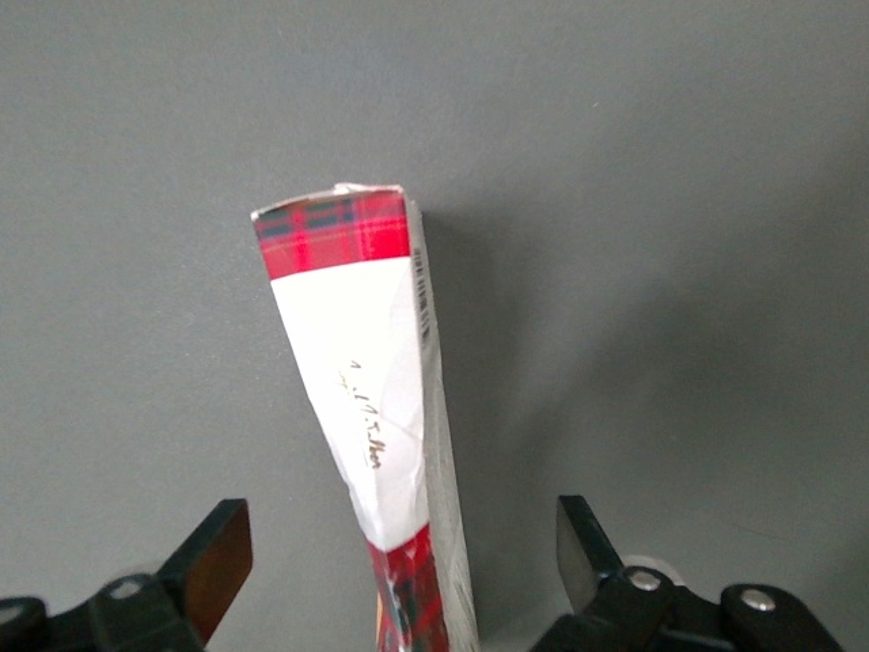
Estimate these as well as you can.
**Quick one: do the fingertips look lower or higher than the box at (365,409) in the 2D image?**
lower

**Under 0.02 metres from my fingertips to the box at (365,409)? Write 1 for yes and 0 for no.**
0

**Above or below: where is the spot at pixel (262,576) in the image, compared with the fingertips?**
below

